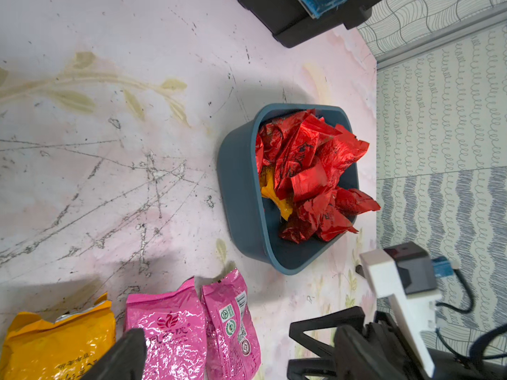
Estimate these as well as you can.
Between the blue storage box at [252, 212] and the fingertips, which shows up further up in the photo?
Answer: the blue storage box at [252, 212]
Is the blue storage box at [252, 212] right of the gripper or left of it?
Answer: right
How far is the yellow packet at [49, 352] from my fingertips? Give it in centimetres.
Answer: 11.8 cm
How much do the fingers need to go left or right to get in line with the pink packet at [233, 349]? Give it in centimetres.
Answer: 0.6 cm left
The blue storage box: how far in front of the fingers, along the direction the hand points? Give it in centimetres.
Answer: 13.6 cm
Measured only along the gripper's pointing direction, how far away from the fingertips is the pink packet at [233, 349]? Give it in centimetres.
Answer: 9.0 cm
